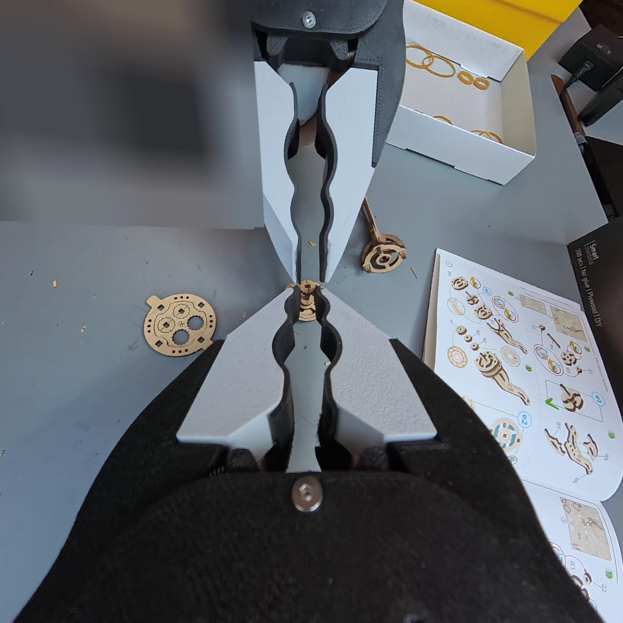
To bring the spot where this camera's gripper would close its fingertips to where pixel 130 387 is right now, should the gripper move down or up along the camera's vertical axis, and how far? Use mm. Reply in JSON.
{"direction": "down", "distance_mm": 57}

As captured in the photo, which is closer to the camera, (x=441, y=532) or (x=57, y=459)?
(x=441, y=532)

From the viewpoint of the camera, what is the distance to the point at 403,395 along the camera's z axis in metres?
0.074

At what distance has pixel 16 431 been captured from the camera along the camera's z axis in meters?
0.133

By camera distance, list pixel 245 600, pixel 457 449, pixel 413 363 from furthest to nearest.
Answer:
pixel 413 363, pixel 457 449, pixel 245 600

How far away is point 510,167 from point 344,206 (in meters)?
0.224

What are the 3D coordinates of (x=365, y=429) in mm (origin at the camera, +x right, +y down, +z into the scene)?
(14, 30, 66)

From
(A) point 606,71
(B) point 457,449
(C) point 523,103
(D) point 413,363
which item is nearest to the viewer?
(B) point 457,449

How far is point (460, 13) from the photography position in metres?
0.302

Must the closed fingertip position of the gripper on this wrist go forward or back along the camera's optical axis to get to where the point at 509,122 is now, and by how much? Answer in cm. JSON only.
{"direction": "forward", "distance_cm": 13.7}

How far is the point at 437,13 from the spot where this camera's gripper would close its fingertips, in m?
0.376

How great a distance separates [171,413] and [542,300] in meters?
0.286

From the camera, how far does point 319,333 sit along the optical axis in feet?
0.596

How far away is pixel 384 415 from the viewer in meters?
0.069

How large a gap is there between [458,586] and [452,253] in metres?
0.233

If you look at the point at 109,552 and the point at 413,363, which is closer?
the point at 109,552

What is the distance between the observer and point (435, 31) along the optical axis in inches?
12.01

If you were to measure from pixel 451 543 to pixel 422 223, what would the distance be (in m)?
0.235

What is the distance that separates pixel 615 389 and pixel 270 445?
0.279m

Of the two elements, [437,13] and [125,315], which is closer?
[125,315]

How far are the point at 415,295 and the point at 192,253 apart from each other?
16.9 centimetres

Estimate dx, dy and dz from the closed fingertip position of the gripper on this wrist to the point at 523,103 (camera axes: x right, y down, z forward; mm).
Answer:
(228, -209, 126)

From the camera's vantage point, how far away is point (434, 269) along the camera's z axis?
218mm

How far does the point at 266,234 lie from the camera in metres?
0.199

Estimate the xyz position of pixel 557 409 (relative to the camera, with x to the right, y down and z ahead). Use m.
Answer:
(0.166, 0.066, 0.176)

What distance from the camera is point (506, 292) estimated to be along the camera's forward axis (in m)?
0.221

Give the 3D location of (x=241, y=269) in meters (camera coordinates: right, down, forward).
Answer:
(-0.050, -0.030, 0.186)
